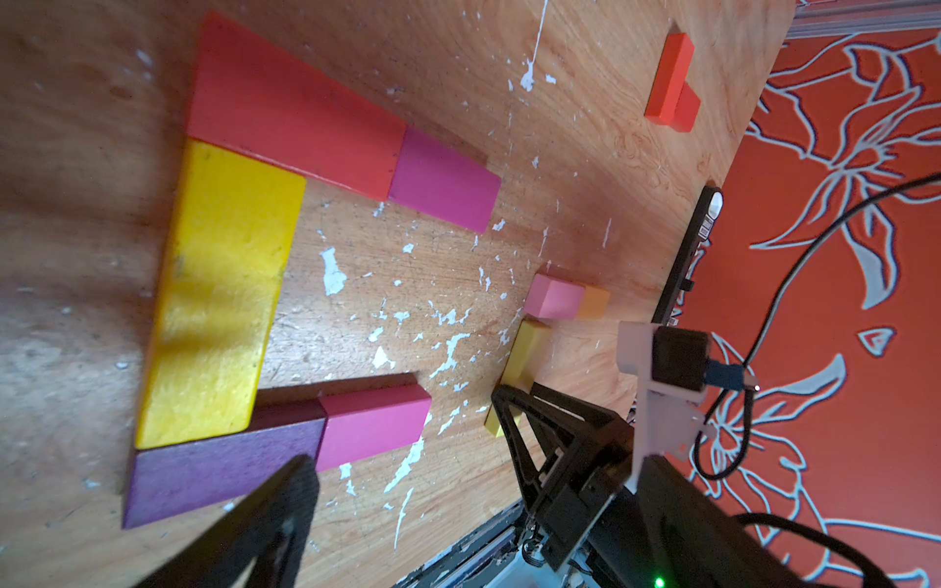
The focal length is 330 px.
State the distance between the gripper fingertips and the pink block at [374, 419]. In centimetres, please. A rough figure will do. It's 8 cm.
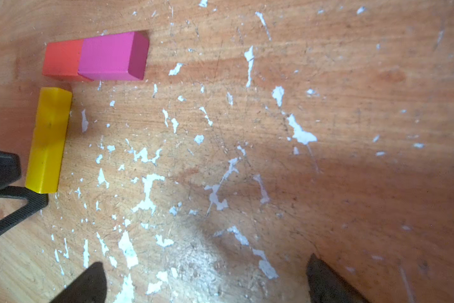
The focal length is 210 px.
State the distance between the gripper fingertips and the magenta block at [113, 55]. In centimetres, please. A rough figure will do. It's 15 cm.
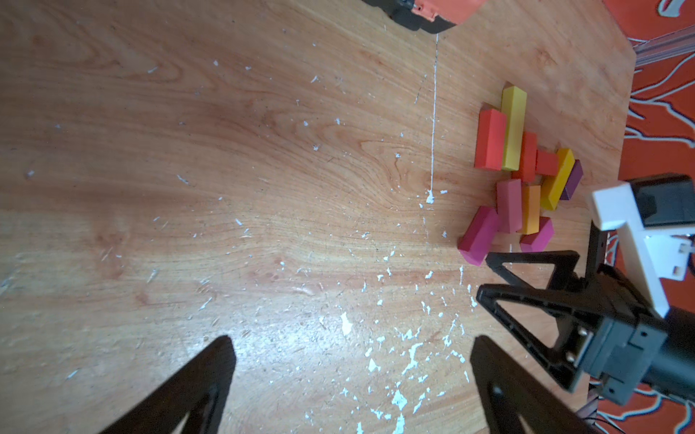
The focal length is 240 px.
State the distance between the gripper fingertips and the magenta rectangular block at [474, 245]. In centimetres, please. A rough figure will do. It's 22 cm.
